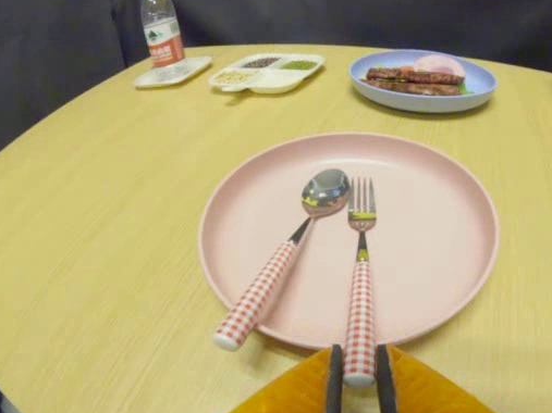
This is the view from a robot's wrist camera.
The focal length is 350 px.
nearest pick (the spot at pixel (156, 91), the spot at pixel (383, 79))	The spot at pixel (383, 79)
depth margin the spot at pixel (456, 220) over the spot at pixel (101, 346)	3.3 centimeters
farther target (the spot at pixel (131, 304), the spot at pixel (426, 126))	The spot at pixel (426, 126)
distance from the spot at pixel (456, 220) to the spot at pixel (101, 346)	27.1 centimeters
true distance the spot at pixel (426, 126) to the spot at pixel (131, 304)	35.4 centimeters
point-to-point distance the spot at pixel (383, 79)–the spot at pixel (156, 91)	39.2 centimeters
